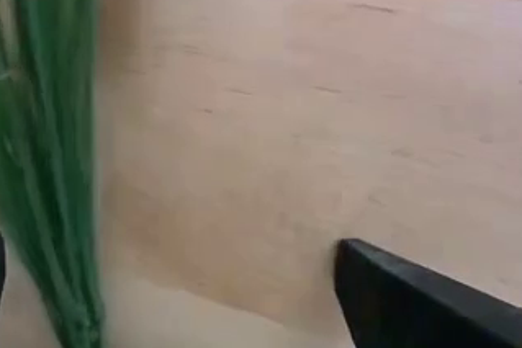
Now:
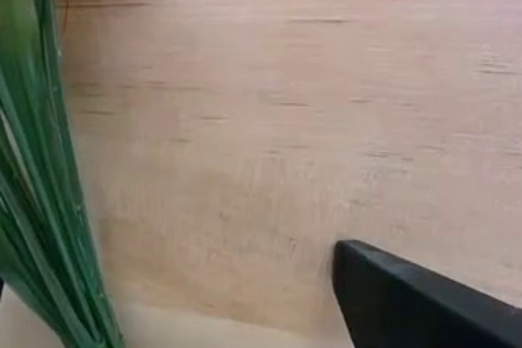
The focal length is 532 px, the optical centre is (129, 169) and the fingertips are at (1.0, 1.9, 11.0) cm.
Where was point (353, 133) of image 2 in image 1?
[380, 127]
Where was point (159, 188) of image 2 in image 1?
[174, 157]
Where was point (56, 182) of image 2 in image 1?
[69, 132]
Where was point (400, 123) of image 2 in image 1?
[428, 123]
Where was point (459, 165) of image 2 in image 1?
[478, 175]
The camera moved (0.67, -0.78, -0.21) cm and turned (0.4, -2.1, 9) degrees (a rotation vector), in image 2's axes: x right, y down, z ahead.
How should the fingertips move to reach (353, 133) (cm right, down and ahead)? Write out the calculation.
Match in image 1: (380, 127)
Lens distortion: small
Without the rotation = (380, 127) rotated by (-0.4, 2.1, -9) degrees = (394, 89)
Parallax in y = 89 − 133 = -44 px
Pixels from centre = 89 − 169 = -80 px
Depth = (focal length × move down − pixels from centre × move ahead) ÷ parallax = (532 × (-0.78) − (-80) × (-0.21)) ÷ (-44) = (-414.96 − 16.8) ÷ (-44) = -431.76 ÷ (-44) = 9.8 cm
Right of the camera = (x − centre x) × depth ÷ focal length = (353 − 129) × 9.8 ÷ 532 = 4.1 cm
Down from the camera = (y − centre y) × depth ÷ focal length = (133 − 169) × 9.8 ÷ 532 = -0.7 cm
Offset = (right, down, depth) − fingertips = (4.1, -0.7, 9.8) − (1.0, 1.9, 11.0) = (3.1, -2.6, -1.2) cm
Is that point where the fingertips would close? no
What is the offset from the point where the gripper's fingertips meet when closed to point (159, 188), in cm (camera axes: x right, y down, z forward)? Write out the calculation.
Match in image 1: (174, 157)
Lens distortion: small
Without the rotation = (174, 157) rotated by (-0.4, 2.1, -9) degrees = (191, 152)
Parallax in y = 152 − 188 = -36 px
Pixels from centre = 152 − 169 = -17 px
Depth = (focal length × move down − pixels from centre × move ahead) ÷ parallax = (532 × (-0.78) − (-17) × (-0.21)) ÷ (-36) = (-414.96 − 3.57) ÷ (-36) = -418.53 ÷ (-36) = 11.6 cm
Right of the camera = (x − centre x) × depth ÷ focal length = (159 − 129) × 11.6 ÷ 532 = 0.7 cm
Down from the camera = (y − centre y) × depth ÷ focal length = (188 − 169) × 11.6 ÷ 532 = 0.4 cm
Offset = (right, down, depth) − fingertips = (0.7, 0.4, 11.6) − (1.0, 1.9, 11.0) = (-0.3, -1.5, 0.6) cm
Is that point where the fingertips would close? maybe
